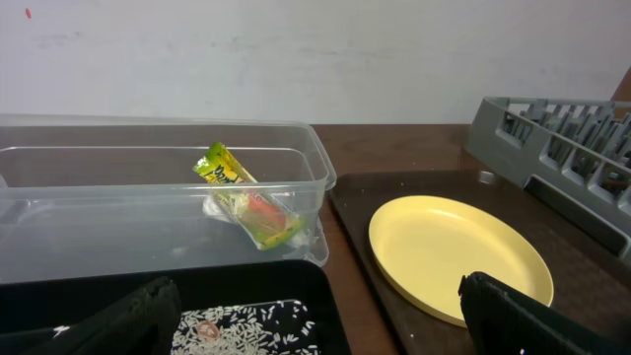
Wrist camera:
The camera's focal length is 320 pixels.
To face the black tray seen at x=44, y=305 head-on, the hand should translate 19.6 cm left and 11.1 cm down.
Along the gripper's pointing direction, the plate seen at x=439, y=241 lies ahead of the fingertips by 22.9 cm.
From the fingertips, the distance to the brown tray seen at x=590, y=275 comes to 40.1 cm.
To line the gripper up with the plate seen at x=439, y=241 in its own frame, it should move 14.0 cm right and 15.5 cm down.
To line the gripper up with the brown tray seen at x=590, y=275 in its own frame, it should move 30.1 cm right and 17.9 cm down.
